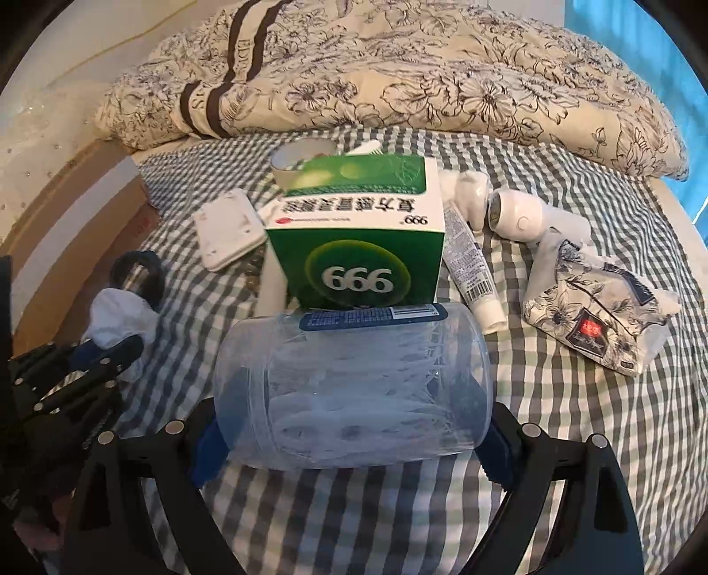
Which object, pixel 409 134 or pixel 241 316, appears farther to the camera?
pixel 409 134

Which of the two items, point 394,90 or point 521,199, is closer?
point 521,199

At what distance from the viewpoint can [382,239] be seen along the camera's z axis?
4.96 inches

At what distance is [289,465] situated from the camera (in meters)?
0.08

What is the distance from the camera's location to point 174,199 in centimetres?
32.4

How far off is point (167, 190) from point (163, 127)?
0.31m

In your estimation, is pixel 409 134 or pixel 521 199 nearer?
pixel 521 199

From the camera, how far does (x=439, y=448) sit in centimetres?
7.4

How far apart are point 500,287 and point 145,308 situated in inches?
10.75

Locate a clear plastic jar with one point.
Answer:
(354, 389)

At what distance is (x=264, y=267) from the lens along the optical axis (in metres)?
0.20

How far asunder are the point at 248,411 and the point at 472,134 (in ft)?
1.33

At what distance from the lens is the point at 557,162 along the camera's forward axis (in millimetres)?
245

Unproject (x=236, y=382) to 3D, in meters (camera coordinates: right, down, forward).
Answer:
(-0.037, 0.027, 0.076)

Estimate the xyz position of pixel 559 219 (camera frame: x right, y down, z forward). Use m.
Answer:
(0.173, -0.066, 0.176)

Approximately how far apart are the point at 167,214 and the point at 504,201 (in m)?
0.40

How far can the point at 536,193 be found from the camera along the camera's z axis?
0.23m

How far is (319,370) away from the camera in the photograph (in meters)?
0.08
